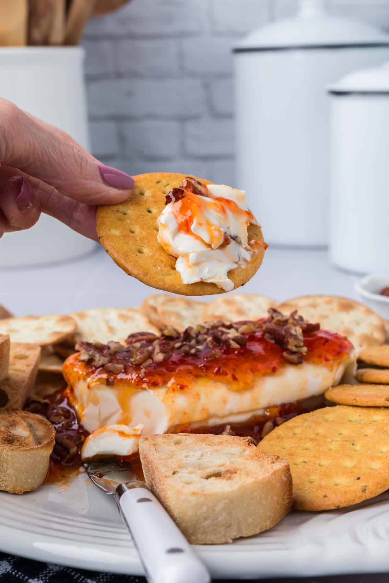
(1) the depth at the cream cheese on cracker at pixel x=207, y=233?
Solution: 37.5 cm
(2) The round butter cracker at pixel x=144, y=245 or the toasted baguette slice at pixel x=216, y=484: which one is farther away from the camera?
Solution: The round butter cracker
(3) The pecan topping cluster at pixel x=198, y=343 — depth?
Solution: 43.1 cm
